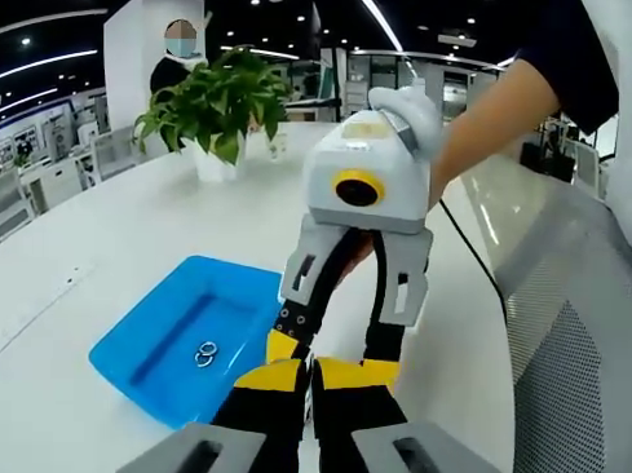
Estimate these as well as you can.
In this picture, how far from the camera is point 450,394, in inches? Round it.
Approximately 7 inches.

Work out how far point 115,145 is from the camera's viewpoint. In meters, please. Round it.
That's 1.99 meters.

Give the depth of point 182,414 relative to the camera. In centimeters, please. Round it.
17 centimeters or so.

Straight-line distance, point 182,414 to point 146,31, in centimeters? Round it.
approx 355 centimeters

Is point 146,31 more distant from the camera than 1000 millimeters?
yes

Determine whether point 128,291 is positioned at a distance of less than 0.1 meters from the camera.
no

